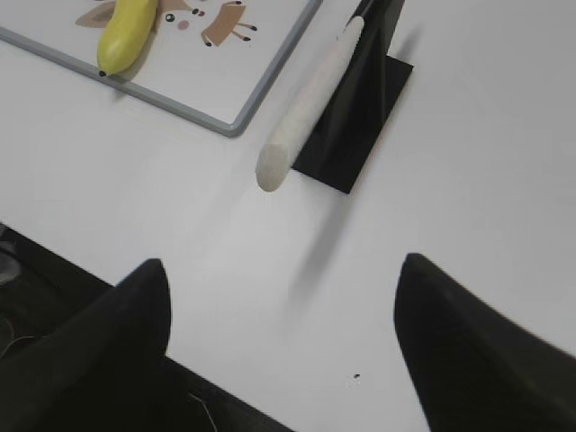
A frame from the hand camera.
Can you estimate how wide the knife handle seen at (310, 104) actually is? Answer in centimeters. Approximately 1.8cm
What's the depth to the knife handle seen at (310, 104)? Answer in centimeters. Approximately 25.1cm
